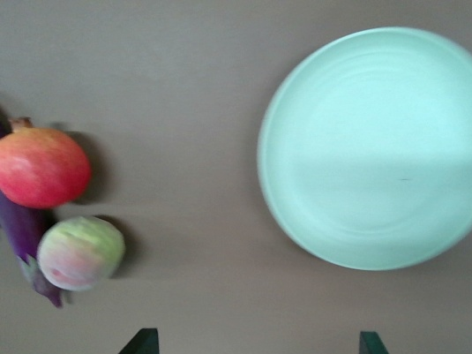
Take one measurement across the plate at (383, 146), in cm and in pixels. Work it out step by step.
Real span ≈ 22.8 cm
Edges: (383, 27), (383, 269)
Apparent span = 269 − 27 = 242 px
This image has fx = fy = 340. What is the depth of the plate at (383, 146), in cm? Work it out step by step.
Depth = focal length × real span ÷ apparent span = 340 × 22.8 ÷ 242 = 32.0 cm
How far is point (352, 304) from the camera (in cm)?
39.1
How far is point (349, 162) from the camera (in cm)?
34.3
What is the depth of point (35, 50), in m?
0.335
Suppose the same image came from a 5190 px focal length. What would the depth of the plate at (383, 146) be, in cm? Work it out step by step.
Depth = focal length × real span ÷ apparent span = 5190 × 22.8 ÷ 242 = 489.0 cm
